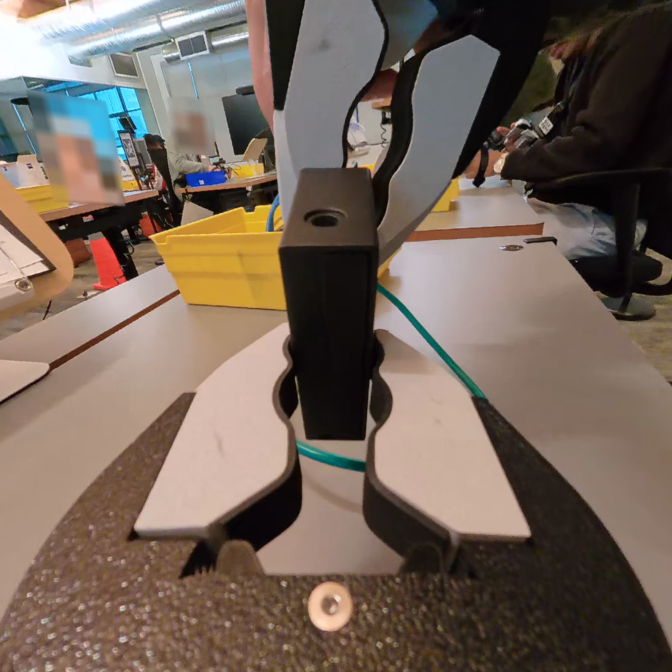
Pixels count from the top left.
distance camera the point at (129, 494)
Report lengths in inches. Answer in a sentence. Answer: The depth of the point at (129, 494) is 2.6 in.
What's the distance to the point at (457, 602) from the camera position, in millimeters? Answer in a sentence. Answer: From where the picture was taken, the point at (457, 602) is about 47 mm away.
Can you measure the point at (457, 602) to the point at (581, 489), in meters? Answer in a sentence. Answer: The actual distance between the point at (457, 602) and the point at (581, 489) is close to 0.195 m.
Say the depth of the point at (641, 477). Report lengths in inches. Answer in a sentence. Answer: In camera coordinates, the point at (641, 477) has a depth of 7.8 in.
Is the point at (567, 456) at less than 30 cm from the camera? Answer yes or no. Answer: Yes.
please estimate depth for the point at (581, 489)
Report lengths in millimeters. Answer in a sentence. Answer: The z-distance from the camera to the point at (581, 489) is 194 mm.
